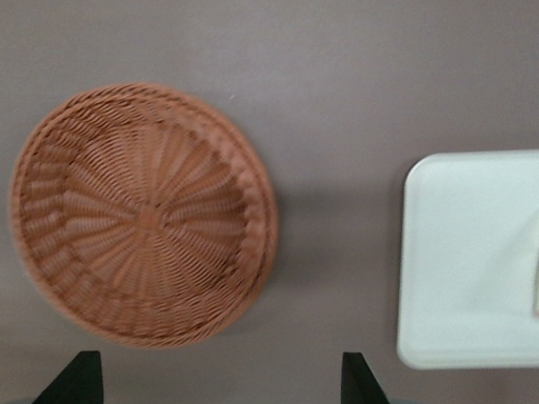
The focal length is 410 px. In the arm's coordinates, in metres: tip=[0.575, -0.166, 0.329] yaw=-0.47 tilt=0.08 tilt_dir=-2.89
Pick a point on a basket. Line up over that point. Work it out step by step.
Basket: at (142, 211)
Where the gripper would land: (258, 219)
Offset right in the picture ≈ -0.138 m
Offset up in the picture ≈ 0.000 m
Picture right, in the arm's axes = (cos(yaw), sin(yaw)) = (cos(-0.47), sin(-0.47)) = (0.892, -0.453)
Picture up, in the arm's axes = (-sin(yaw), cos(yaw)) = (0.453, 0.892)
Move = offset right · picture right + offset up · picture up = -0.138 · (0.892, -0.453) + 0.000 · (0.453, 0.892) = (-0.123, 0.063) m
New position = tip + move = (0.575, -0.166) + (-0.123, 0.063) = (0.452, -0.103) m
Distance to move = √((-0.123)² + 0.063²) = 0.138 m
Lined up before moving (within 0.02 m)? 0.138 ≥ 0.02, so no
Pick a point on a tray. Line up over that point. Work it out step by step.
Tray: at (453, 265)
Where the gripper would land: (258, 219)
Offset right in the picture ≈ 0.230 m
Offset up in the picture ≈ -0.065 m
Picture right, in the arm's axes = (cos(yaw), sin(yaw)) = (cos(-0.47), sin(-0.47)) = (0.892, -0.453)
Picture up, in the arm's axes = (-sin(yaw), cos(yaw)) = (0.453, 0.892)
Move = offset right · picture right + offset up · picture up = 0.230 · (0.892, -0.453) + (-0.065) · (0.453, 0.892) = (0.176, -0.162) m
New position = tip + move = (0.575, -0.166) + (0.176, -0.162) = (0.751, -0.328) m
Distance to move = √(0.176² + (-0.162)²) = 0.239 m
Lined up before moving (within 0.02 m)? 0.239 ≥ 0.02, so no
